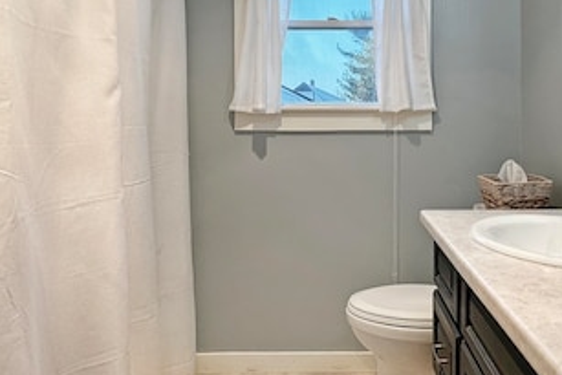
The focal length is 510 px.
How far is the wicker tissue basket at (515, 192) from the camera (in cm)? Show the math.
Endpoints: (479, 191), (553, 192)
True size ~ 27.3 cm
Size in pixels = sqrt((553 - 479)**2 + (192 - 191)**2) = 74 px
Distance from the camera = focal length * true size / size in pixels = 510 * 27.3 / 74 = 188.1 cm
